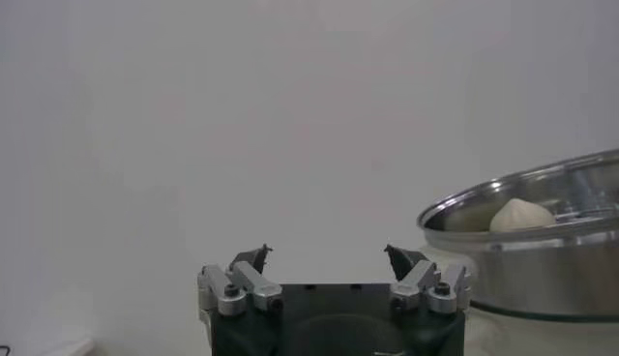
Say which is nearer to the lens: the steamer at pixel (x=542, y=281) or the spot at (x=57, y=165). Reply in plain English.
The steamer at pixel (x=542, y=281) is closer to the camera.
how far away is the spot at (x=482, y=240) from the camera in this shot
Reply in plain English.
Around 10 in.
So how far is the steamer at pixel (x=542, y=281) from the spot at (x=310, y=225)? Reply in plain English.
Estimated: 17 in.
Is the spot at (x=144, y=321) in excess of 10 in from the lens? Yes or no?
yes
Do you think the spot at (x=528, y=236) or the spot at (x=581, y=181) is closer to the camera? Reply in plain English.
It's the spot at (x=528, y=236).
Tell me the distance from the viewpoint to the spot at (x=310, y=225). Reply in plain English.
25 in or so.
